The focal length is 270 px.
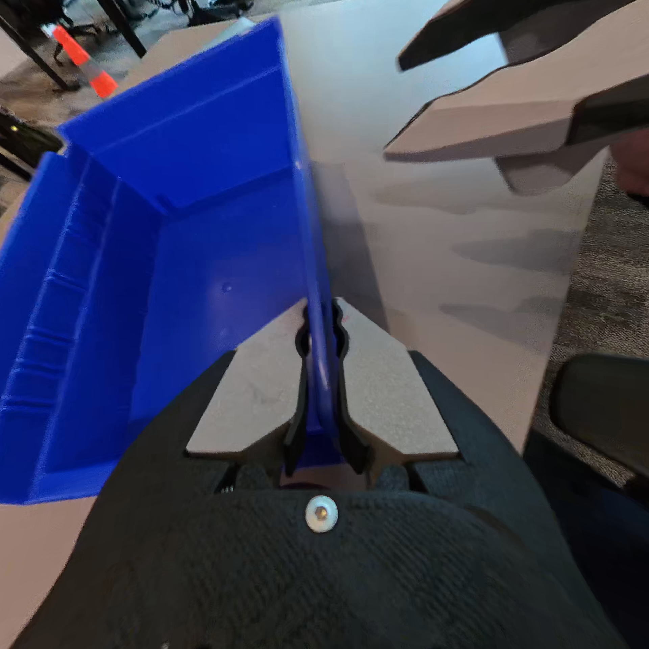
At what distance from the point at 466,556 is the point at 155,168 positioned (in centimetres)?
35.3

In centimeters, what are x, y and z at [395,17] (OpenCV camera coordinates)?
(8.8, -37.8, 33.5)

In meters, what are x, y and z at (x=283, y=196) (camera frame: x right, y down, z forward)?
(-0.041, -0.127, 0.270)

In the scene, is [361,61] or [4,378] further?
[361,61]

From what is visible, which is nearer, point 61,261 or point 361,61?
point 61,261

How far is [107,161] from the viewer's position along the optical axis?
0.258m

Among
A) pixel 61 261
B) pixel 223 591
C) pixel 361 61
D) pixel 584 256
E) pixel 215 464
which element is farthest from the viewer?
pixel 584 256

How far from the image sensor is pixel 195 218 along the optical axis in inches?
11.63

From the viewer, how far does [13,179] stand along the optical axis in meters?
2.493

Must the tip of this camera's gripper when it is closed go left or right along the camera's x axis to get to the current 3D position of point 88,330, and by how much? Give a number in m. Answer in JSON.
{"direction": "left", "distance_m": 0.183}

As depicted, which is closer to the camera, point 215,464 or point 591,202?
point 215,464

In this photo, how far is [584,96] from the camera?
0.073m

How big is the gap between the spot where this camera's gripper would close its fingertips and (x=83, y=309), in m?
0.196

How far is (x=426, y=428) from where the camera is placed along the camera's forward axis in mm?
69

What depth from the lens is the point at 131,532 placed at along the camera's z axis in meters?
0.051

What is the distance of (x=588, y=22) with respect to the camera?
10.0 centimetres

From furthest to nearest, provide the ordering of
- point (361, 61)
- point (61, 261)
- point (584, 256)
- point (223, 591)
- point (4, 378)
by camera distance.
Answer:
point (584, 256)
point (361, 61)
point (61, 261)
point (4, 378)
point (223, 591)

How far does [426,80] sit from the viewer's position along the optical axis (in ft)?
0.912

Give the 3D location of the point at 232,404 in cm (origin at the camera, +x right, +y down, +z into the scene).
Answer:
(-2.6, 2.2, 7.6)

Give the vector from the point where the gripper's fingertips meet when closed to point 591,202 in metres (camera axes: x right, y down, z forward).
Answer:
(0.182, -0.068, 0.033)

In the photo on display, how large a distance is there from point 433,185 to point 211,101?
20.1cm

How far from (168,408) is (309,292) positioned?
62mm

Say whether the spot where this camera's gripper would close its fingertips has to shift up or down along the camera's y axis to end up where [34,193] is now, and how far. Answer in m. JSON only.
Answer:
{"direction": "up", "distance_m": 0.083}

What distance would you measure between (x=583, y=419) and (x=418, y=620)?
240mm

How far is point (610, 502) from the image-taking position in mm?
258

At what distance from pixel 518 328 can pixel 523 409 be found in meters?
0.049

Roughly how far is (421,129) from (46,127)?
439.3 centimetres
